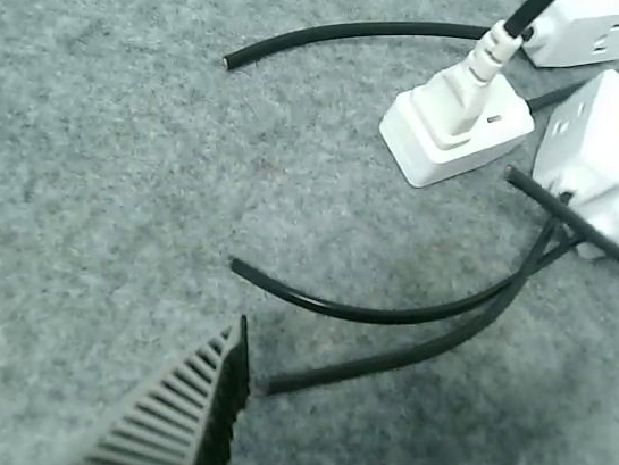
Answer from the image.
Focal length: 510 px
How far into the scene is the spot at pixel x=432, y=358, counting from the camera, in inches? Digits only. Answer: 6.4
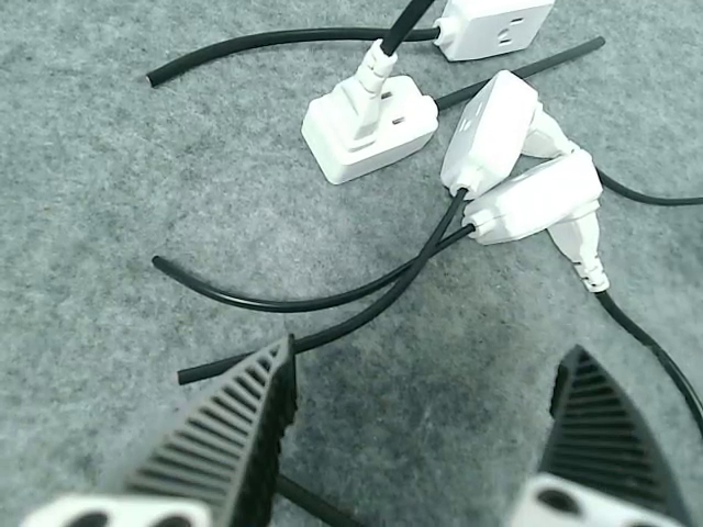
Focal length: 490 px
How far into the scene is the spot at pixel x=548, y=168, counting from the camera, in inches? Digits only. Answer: 7.6
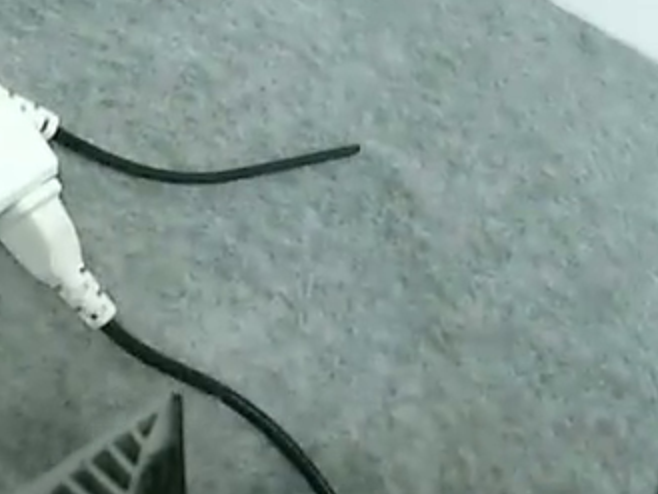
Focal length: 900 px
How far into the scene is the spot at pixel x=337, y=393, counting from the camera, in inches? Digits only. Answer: 10.9
